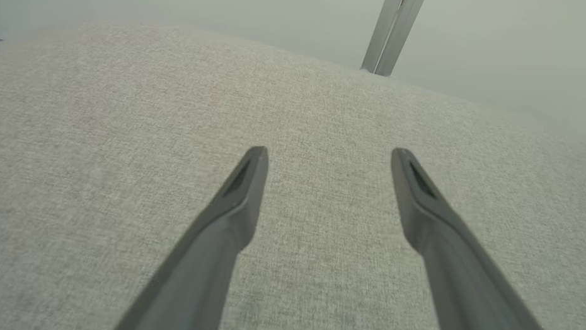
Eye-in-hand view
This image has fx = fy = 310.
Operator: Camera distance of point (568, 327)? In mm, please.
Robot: 173mm
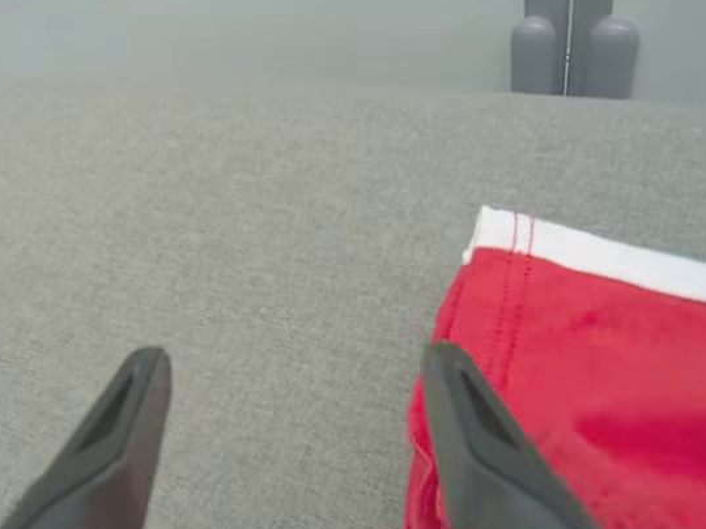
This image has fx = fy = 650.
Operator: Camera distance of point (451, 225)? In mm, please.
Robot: 285mm
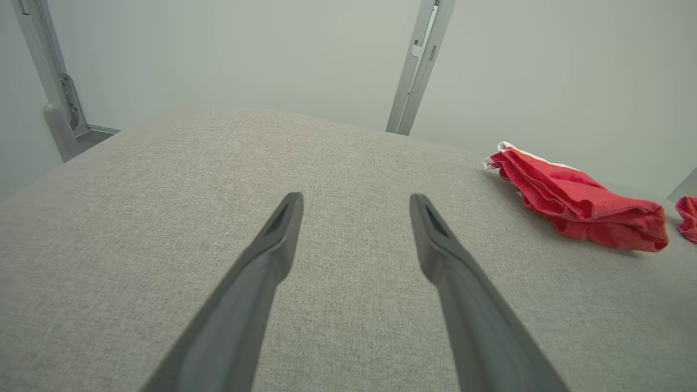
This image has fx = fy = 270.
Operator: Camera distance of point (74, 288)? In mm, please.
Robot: 169mm
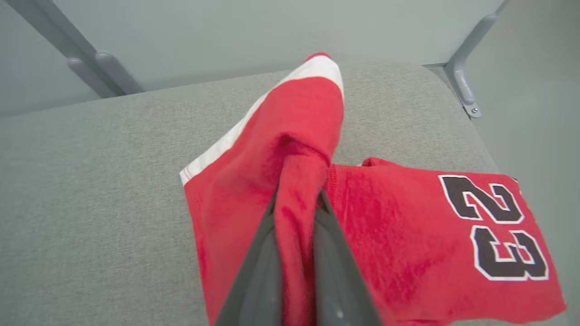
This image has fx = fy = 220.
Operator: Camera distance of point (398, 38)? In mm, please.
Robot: 562mm
